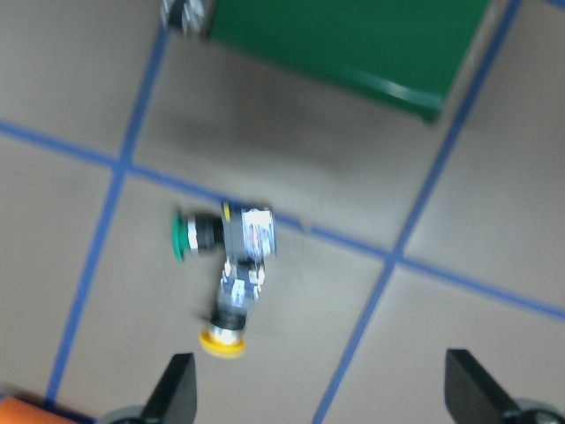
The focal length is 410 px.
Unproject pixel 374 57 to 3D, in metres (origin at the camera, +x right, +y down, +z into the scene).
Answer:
(0.059, -0.102, 0.268)

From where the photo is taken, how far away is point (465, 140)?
0.343m

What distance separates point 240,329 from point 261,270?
2.25 inches

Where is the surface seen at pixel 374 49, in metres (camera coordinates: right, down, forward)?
(0.058, -0.106, 0.265)

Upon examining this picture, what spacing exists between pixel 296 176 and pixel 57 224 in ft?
0.655

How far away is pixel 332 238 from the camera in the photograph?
1.162 ft

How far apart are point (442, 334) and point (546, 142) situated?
193 mm

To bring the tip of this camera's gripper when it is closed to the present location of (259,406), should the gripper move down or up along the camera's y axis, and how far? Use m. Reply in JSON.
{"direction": "down", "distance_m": 0.123}

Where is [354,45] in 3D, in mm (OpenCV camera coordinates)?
(45, -109, 265)

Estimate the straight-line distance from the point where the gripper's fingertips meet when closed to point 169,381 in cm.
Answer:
6.0

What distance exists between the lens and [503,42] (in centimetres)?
32.5

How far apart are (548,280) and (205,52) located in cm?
36.0

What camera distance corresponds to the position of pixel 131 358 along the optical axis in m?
0.368

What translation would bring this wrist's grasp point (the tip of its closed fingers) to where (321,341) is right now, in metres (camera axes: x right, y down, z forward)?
(0.021, 0.060, 0.217)

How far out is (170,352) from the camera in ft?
1.215

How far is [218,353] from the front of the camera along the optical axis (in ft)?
1.194

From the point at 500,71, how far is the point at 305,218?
0.649 feet

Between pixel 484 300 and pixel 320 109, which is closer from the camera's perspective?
pixel 320 109

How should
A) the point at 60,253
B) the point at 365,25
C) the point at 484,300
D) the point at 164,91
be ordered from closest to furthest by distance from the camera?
1. the point at 365,25
2. the point at 164,91
3. the point at 60,253
4. the point at 484,300

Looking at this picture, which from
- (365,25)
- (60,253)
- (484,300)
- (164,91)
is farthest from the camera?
(484,300)

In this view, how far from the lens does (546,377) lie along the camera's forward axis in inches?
15.85

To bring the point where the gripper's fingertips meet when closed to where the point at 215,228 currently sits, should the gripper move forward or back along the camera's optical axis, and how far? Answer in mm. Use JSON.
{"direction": "forward", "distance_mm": 178}

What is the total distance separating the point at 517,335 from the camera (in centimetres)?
38.8

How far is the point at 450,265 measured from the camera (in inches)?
14.60

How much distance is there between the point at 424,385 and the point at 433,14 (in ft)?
1.069

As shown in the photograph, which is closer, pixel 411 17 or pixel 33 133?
pixel 411 17
